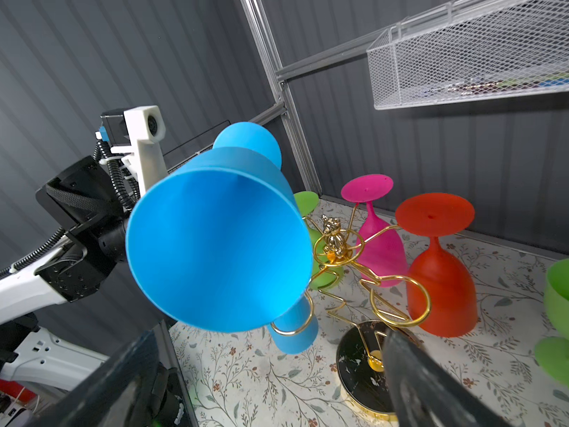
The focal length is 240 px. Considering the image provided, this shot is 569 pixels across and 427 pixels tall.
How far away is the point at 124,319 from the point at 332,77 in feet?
3.025

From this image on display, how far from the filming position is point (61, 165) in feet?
1.790

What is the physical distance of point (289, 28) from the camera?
69.6cm

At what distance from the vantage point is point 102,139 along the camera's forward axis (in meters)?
0.236

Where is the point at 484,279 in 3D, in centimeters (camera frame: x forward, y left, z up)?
(52.5, -41.3, -12.7)

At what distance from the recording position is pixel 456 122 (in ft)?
1.744

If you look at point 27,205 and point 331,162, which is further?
point 331,162

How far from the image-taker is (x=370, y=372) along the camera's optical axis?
45.2cm

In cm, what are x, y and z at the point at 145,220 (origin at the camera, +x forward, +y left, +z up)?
(10.8, 6.5, -0.3)

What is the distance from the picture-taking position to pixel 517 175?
1.669 feet

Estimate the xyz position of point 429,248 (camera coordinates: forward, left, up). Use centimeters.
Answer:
(31.5, -18.1, -4.1)

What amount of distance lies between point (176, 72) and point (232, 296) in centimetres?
72.0

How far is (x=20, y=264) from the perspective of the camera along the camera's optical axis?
28.8 cm

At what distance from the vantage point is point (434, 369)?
78mm

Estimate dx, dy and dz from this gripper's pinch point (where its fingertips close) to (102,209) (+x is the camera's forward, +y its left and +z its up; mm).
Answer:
(157, 195, 53)

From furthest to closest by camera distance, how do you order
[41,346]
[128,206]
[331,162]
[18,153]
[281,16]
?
[331,162] > [281,16] > [18,153] > [41,346] > [128,206]

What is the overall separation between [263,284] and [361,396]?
414mm

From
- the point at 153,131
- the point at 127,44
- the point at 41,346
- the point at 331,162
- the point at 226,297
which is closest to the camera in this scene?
the point at 226,297

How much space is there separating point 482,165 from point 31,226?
1041 mm

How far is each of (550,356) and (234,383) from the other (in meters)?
0.562

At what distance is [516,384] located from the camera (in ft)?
1.280

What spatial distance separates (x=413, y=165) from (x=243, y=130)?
573mm

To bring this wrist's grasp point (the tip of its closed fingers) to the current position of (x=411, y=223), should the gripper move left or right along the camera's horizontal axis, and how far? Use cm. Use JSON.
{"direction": "right", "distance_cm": 15.4}

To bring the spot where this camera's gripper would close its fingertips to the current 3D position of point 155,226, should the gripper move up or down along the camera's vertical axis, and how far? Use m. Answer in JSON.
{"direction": "up", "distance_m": 0.042}

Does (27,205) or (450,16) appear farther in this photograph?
(27,205)

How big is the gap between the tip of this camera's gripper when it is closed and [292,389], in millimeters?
487

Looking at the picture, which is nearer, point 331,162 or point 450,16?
point 450,16
